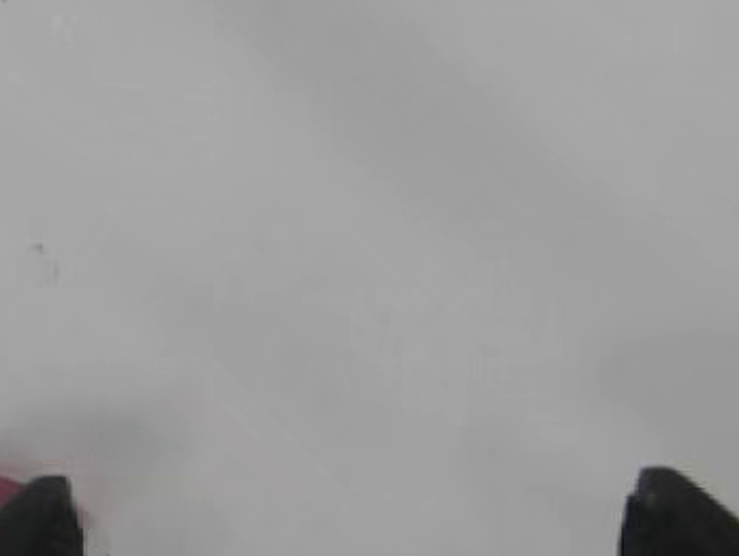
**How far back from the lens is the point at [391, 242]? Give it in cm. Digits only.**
31.2

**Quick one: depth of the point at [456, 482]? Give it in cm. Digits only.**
32.4

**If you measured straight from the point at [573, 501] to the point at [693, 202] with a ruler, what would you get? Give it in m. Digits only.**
0.098

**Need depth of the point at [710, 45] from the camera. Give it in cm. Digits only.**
30.6

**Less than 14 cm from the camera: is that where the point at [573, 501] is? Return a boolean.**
False

